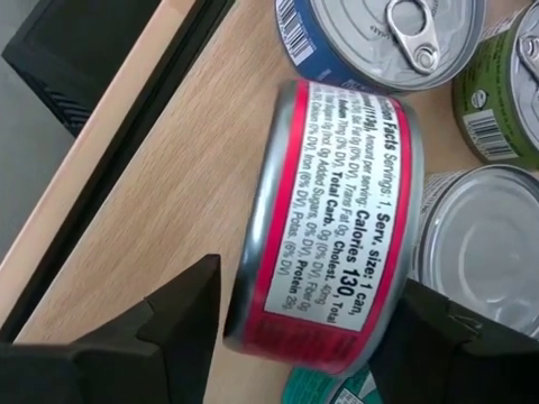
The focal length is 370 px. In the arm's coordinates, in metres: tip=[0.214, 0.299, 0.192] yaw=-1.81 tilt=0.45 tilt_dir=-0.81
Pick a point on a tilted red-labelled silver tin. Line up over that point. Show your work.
Tilted red-labelled silver tin: at (328, 229)
Going straight down, the gripper lands at: (286, 268)
Error right in the picture ≈ -0.005 m, after correcting for the viewing angle (in raw pixels, the point is right of the landing spot)
Error up in the picture ≈ 0.013 m
Picture right, in the arm's axes = (cos(yaw), sin(yaw)) = (cos(-1.81), sin(-1.81)) = (-0.237, -0.972)
Picture up, in the arm's axes = (-sin(yaw), cos(yaw)) = (0.972, -0.237)
Move = error right × picture right + error up × picture up = -0.005 × (-0.237, -0.972) + 0.013 × (0.972, -0.237) = (0.014, 0.002) m
Goal = tip + move = (0.214, 0.299) + (0.014, 0.002) = (0.228, 0.301) m
Distance to move = √(0.014² + 0.002²) = 0.014 m
Already lined up (within 0.02 m)? 0.014 < 0.02, so yes
